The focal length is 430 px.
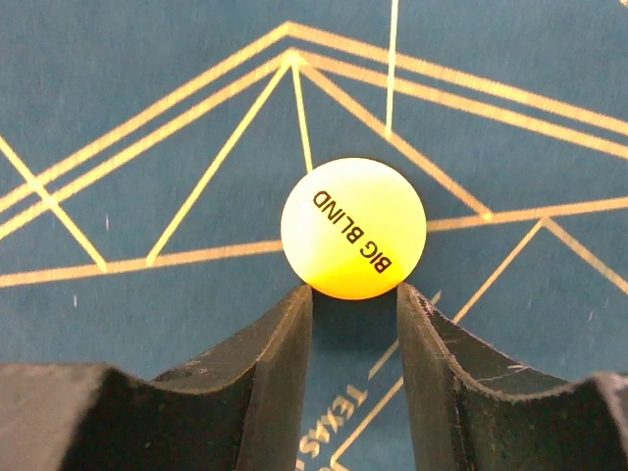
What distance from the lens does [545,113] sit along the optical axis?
0.132m

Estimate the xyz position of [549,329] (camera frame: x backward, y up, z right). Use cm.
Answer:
(-14.6, -3.4, 8.6)

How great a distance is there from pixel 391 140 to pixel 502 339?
8.2 cm

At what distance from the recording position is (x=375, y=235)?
0.134 metres

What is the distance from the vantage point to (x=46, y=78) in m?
0.143

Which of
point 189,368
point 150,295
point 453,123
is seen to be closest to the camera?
point 189,368

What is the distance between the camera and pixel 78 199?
15.0 cm

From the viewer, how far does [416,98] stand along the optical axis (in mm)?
135

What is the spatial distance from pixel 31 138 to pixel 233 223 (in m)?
0.070

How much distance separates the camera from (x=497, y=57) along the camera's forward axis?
0.426 feet

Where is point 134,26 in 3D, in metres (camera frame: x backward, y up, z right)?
(-0.138, 0.065, -0.055)

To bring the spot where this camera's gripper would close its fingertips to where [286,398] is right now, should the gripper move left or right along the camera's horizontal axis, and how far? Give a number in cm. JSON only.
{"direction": "left", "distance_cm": 1.9}

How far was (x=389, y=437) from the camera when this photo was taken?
160mm

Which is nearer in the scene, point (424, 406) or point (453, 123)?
point (424, 406)

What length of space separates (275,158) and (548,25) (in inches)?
3.79

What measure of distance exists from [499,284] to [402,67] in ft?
0.264

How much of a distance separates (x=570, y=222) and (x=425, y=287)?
0.055m

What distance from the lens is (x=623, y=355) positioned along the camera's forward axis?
0.146m

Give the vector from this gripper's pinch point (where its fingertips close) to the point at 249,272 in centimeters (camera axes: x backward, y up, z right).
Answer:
(-0.4, 1.5, -3.5)

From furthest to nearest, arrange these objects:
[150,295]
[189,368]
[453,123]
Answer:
[150,295] > [453,123] > [189,368]

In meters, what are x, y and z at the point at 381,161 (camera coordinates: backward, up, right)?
(-0.139, 0.024, 0.022)

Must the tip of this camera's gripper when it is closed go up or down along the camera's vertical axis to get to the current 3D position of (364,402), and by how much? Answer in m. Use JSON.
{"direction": "down", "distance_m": 0.035}

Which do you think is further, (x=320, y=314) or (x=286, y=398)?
(x=320, y=314)

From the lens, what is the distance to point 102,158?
147 millimetres

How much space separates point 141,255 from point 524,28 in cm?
14.6

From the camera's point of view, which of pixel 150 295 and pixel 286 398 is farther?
pixel 150 295

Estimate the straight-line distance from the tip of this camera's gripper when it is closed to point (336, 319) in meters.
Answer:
0.007
